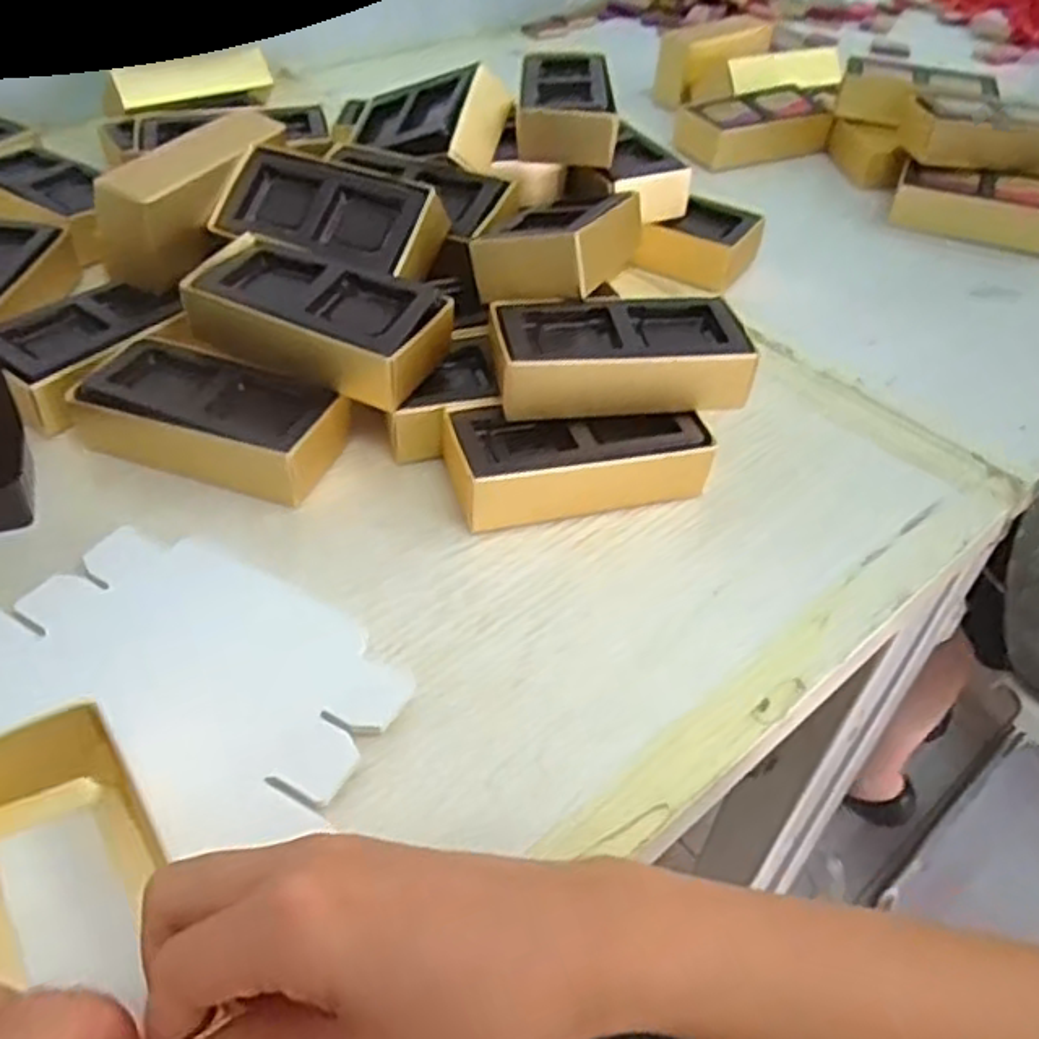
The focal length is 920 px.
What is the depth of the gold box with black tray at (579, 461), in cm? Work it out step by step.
Opposite edges: (449, 478), (710, 434)
Real size ≈ 12.4 cm
Apparent size = sqrt((710 - 449)^2 + (478 - 434)^2) = 265 px
Depth = focal length * real size / apparent size = 920 * 12.4 / 265 = 43.0 cm
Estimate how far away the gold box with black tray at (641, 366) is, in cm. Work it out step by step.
Opposite edges: (496, 363), (755, 349)
Real size ≈ 12.1 cm
Apparent size = sqrt((755 - 496)^2 + (363 - 349)^2) = 259 px
Depth = focal length * real size / apparent size = 920 * 12.1 / 259 = 43.0 cm
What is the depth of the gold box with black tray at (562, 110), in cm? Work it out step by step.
Opposite edges: (568, 52), (568, 166)
Real size ≈ 7.1 cm
Apparent size = 166 - 52 = 114 px
Depth = focal length * real size / apparent size = 920 * 7.1 / 114 = 57.3 cm
